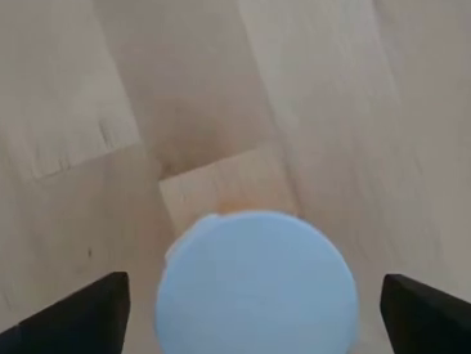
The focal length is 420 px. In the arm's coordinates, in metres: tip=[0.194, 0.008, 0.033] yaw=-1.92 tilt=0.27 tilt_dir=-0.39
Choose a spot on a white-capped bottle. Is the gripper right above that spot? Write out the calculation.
White-capped bottle: pixel (258, 323)
Where the gripper would land: (257, 294)
Offset right in the image ≈ -0.003 m
Offset up in the image ≈ -0.001 m
Image right, in the arm's axes = (cos(yaw), sin(yaw)) = (cos(-1.92), sin(-1.92)) = (-0.342, -0.940)
Image up, in the arm's axes = (-sin(yaw), cos(yaw)) = (0.940, -0.342)
Move = offset right × image right + offset up × image up = -0.003 × (-0.342, -0.940) + (-0.001) × (0.940, -0.342) = (0.000, 0.003) m
Target = tip + move = (0.194, 0.008) + (0.000, 0.003) = (0.194, 0.011) m
Length of the move = √(0.000² + 0.003²) = 0.003 m
Lined up (within 0.02 m)? 0.003 < 0.02, so yes
